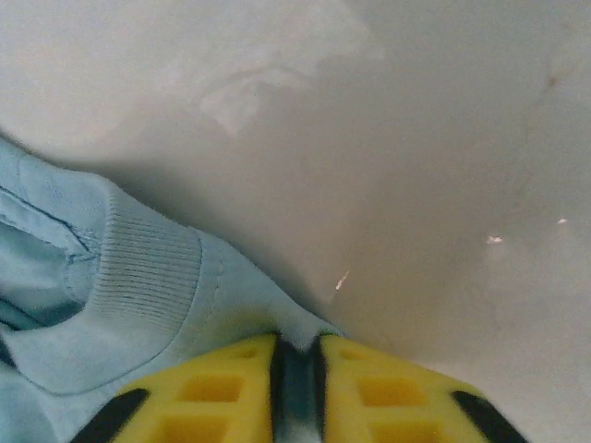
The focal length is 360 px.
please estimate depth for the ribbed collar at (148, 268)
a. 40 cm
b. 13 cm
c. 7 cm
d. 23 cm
c
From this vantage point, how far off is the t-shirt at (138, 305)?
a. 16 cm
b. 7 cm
b
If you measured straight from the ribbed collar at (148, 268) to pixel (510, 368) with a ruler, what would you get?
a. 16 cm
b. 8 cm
b
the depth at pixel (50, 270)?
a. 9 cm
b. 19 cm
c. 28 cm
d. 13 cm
a
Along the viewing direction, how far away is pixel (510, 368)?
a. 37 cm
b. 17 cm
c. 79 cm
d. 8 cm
d
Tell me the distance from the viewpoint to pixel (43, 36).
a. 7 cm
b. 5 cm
a
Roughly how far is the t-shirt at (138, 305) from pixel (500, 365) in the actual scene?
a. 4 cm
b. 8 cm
b
